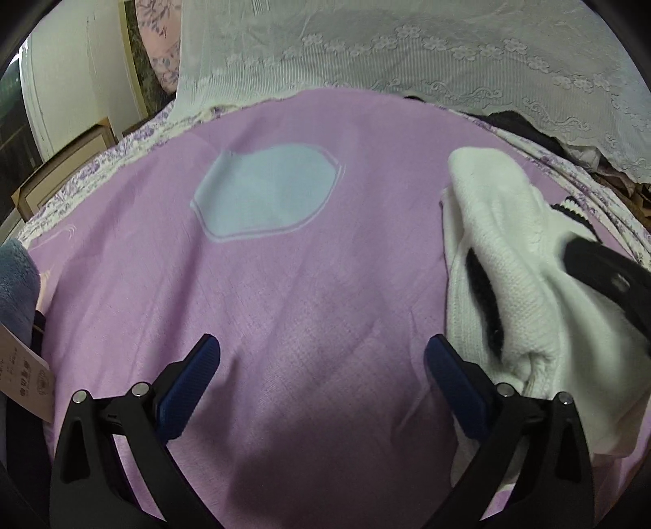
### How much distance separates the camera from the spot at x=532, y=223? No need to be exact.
11cm.

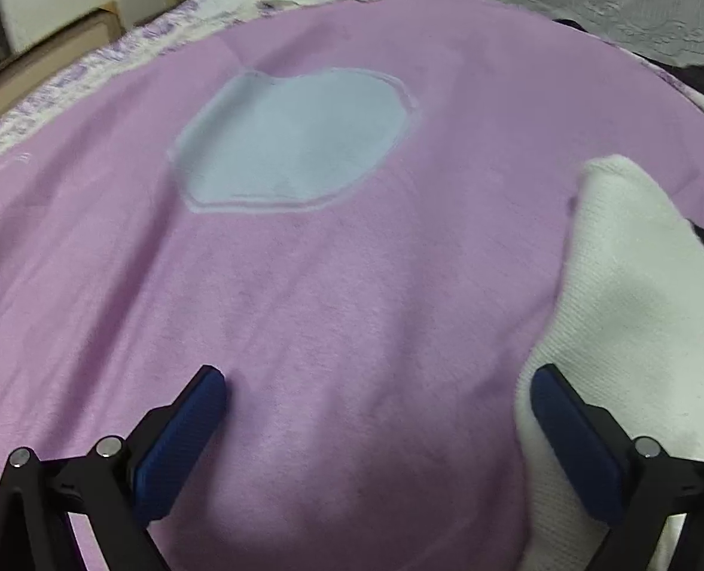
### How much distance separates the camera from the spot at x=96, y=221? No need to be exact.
18cm.

